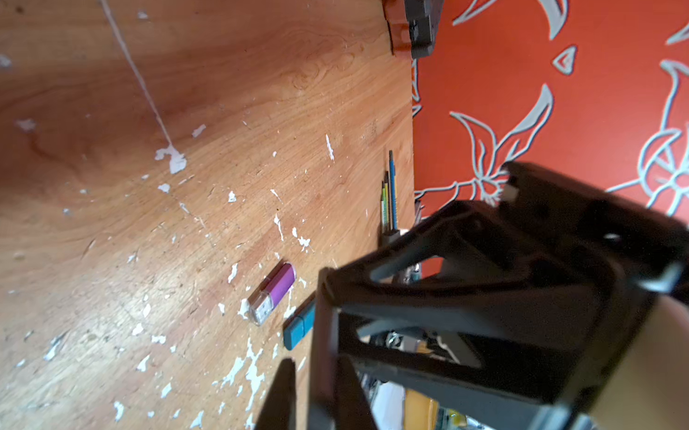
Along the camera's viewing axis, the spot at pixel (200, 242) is 16.3 cm out.
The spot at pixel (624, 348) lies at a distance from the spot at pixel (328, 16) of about 28.1 cm.
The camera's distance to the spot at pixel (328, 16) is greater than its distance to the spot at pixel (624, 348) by 14.0 cm.
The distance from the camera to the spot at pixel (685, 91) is 53.3 cm.
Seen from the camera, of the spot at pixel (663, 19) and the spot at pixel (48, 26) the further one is the spot at pixel (663, 19).
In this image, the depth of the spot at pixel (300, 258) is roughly 26.4 cm.
